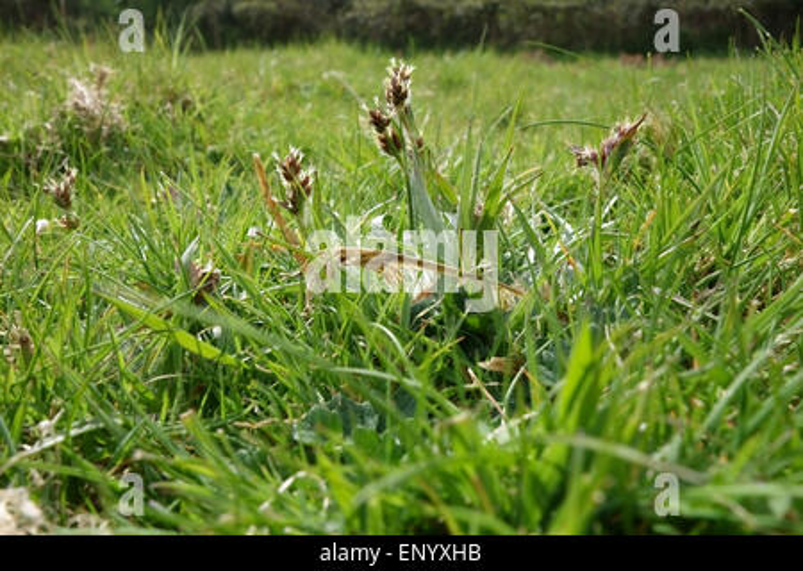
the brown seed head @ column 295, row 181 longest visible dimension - 0.016 metres
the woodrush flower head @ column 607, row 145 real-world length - 0.020 metres
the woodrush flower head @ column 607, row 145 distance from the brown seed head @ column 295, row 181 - 0.076 metres
